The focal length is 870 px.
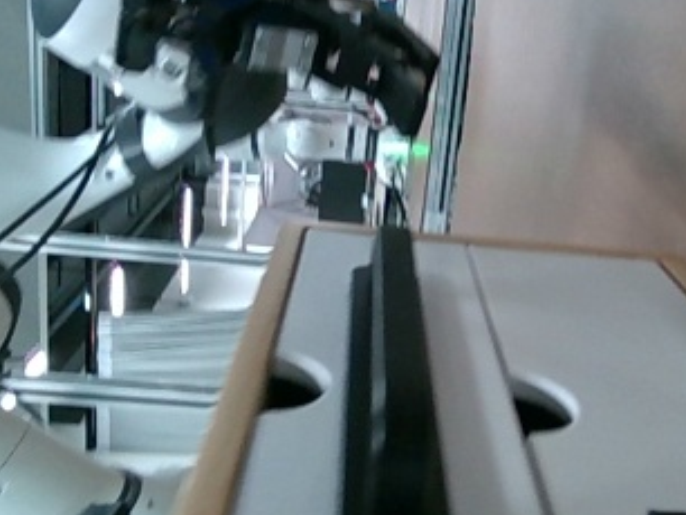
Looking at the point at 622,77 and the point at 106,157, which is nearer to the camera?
the point at 622,77

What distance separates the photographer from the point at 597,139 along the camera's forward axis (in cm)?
61.0

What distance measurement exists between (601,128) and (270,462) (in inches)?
17.58

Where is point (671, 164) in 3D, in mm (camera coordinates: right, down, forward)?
(179, -51, 453)

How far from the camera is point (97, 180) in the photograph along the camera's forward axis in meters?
0.645

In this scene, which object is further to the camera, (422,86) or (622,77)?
(622,77)

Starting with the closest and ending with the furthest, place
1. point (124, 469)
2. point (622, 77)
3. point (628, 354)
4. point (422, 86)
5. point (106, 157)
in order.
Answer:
point (628, 354) < point (422, 86) < point (622, 77) < point (106, 157) < point (124, 469)

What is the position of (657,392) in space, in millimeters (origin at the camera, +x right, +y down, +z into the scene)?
(103, 45, 277)

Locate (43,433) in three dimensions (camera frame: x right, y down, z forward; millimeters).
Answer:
(-284, 168, 884)

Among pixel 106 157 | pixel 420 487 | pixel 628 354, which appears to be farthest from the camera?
pixel 106 157

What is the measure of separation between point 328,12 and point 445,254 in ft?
0.448

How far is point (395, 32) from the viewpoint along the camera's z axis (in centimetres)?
44.6

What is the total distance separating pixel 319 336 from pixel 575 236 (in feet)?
1.322

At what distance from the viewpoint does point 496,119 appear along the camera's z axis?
42.72 inches

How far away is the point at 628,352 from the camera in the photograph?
305 millimetres

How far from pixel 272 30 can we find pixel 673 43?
0.725 ft

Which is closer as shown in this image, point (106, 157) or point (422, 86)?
point (422, 86)

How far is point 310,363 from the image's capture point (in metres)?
0.280

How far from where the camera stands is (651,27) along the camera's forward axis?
1.654 ft

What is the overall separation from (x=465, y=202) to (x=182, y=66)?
0.926m

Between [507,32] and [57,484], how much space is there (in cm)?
70.3

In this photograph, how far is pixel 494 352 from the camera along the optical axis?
299 mm

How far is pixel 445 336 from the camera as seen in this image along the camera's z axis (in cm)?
30.9
